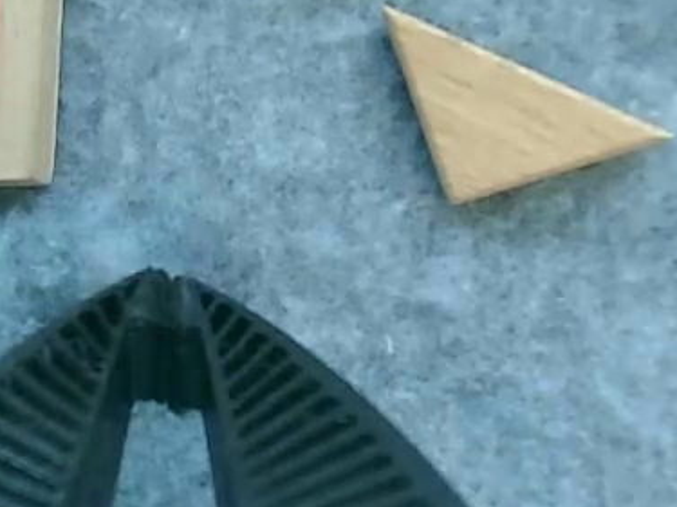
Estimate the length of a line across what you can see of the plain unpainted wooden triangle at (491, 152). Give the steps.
Physical size ≈ 2.2 cm
Endpoints: (470, 201), (528, 69)
Apparent size = √((528 - 470)² + (201 - 69)²) = 144 px
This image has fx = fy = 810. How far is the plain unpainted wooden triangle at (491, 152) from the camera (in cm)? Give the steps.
Depth = focal length · physical size / apparent size = 810 · 2.2 / 144 = 12.4 cm
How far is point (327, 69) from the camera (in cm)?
14.0
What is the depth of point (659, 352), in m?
0.126
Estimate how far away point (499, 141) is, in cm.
12.6
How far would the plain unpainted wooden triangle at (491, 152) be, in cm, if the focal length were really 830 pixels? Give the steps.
Depth = focal length · physical size / apparent size = 830 · 2.2 / 144 = 12.7 cm
